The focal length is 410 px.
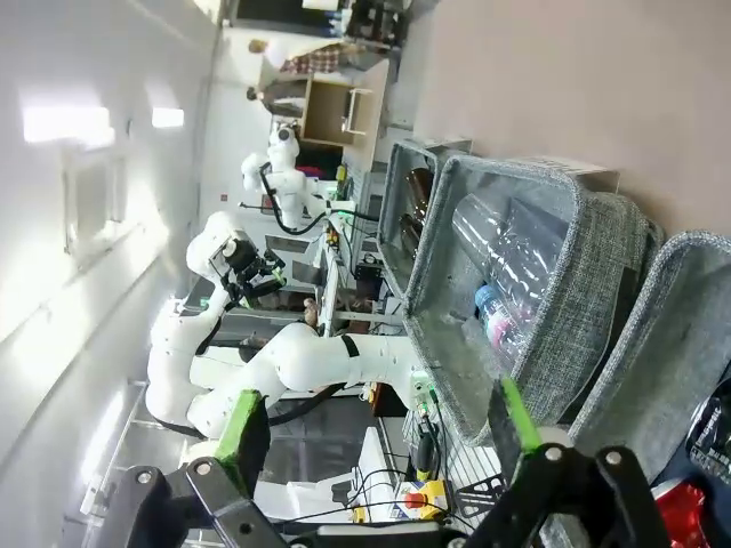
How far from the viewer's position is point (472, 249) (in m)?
0.520

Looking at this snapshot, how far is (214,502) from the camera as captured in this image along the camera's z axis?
77 millimetres

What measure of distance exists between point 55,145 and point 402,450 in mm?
2834

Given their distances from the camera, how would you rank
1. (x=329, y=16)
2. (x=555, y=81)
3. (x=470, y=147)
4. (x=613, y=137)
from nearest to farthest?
(x=613, y=137) < (x=555, y=81) < (x=470, y=147) < (x=329, y=16)

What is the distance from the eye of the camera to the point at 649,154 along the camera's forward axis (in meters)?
0.272

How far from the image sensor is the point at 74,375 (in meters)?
2.708

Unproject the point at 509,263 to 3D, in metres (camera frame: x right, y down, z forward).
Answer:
(0.169, -0.022, 0.467)

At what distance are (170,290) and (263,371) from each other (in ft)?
14.735

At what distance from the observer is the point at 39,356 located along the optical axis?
220.4 cm

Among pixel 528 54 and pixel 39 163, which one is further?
pixel 39 163

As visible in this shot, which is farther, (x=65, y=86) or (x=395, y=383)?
(x=65, y=86)

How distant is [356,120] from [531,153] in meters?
2.123

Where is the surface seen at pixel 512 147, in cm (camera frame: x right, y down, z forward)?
(19.2, -17.6, 50.1)

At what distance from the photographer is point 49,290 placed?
7.617 feet

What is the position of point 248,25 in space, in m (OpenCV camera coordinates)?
(-1.366, -2.976, 4.029)

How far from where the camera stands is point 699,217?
8.75 inches

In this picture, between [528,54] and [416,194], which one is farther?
[416,194]

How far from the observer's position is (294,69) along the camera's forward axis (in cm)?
396.8

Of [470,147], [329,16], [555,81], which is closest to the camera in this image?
[555,81]

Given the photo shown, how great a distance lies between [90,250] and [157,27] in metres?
2.226

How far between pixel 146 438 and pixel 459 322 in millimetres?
4142

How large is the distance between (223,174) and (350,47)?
2.227m

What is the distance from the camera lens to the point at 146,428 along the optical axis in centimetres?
368.4
